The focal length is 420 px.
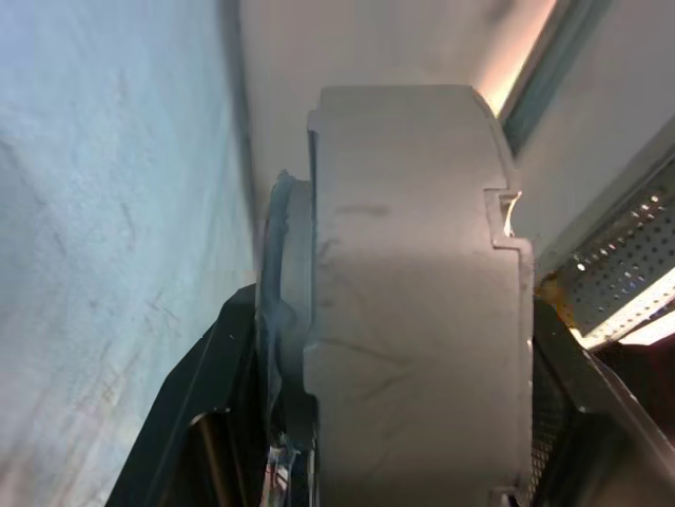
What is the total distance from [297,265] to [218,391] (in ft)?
0.078

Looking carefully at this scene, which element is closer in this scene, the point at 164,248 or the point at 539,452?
the point at 539,452

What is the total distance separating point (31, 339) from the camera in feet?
0.499

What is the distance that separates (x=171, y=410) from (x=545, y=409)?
5.8 centimetres

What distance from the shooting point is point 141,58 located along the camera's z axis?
23.9 centimetres

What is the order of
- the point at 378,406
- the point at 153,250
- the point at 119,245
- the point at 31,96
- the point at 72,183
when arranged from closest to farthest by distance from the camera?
the point at 378,406
the point at 31,96
the point at 72,183
the point at 119,245
the point at 153,250

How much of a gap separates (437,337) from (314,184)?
0.030 meters

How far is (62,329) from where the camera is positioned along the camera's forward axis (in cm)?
17.3

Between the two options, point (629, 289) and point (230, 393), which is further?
point (629, 289)

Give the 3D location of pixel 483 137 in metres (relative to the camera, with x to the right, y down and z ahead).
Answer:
(0.025, -0.020, 0.070)

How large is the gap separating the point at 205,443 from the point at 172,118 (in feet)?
0.918

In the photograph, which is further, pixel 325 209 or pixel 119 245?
pixel 119 245

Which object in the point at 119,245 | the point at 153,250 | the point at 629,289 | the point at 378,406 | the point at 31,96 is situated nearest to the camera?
the point at 378,406

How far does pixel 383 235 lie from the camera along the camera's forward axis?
0.201 feet

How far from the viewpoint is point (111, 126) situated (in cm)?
21.1

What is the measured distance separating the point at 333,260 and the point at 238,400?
26 mm

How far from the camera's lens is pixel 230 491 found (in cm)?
6.7

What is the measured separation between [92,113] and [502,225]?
201mm

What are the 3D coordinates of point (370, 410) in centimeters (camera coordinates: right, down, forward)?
(0.5, 2.2, 5.9)

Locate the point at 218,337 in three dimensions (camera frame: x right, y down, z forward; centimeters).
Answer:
(-2.0, 1.4, 7.2)

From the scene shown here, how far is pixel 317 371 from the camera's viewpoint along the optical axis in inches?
2.37

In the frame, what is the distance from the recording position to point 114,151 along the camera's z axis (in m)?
0.215

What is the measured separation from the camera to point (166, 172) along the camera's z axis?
287 millimetres
